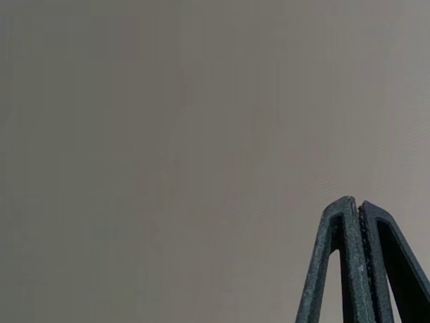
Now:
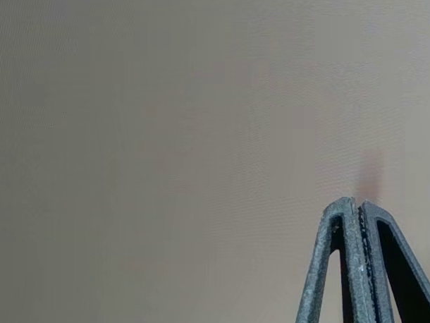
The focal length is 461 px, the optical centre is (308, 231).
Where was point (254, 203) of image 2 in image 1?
[409, 199]
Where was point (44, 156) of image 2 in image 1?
[222, 145]
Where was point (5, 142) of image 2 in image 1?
[189, 130]
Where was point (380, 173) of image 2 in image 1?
out of view
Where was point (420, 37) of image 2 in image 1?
out of view
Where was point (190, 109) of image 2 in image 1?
[374, 102]
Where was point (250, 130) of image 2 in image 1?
[425, 125]
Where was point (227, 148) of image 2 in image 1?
[398, 142]
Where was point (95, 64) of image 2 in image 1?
[296, 53]
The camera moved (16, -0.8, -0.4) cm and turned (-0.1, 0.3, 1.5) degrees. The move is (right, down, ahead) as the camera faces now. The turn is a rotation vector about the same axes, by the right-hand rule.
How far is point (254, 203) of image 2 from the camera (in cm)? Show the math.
Same point in image 1: (409, 199)
Lens distortion: small
Without the rotation = (409, 199) rotated by (0.1, -0.3, -1.5) degrees = (406, 196)
Parallax in x = 406 - 254 = 152 px
Pixels from centre = 406 - 308 = 98 px
Depth = (focal length * move right - pixels from centre * move ahead) / parallax = (461 * 16 - 98 * (-0.4)) / 152 = (7376 - (-39.2)) / 152 = 7415.2 / 152 = 48.8 cm
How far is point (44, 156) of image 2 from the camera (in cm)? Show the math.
Same point in image 1: (222, 145)
Lens distortion: small
Without the rotation = (222, 145) rotated by (0.1, -0.3, -1.5) degrees = (217, 146)
Parallax in x = 217 - 44 = 173 px
Pixels from centre = 217 - 308 = -91 px
Depth = (focal length * move right - pixels from centre * move ahead) / parallax = (461 * 16 - (-91) * (-0.4)) / 173 = (7376 - 36.4) / 173 = 7339.6 / 173 = 42.4 cm
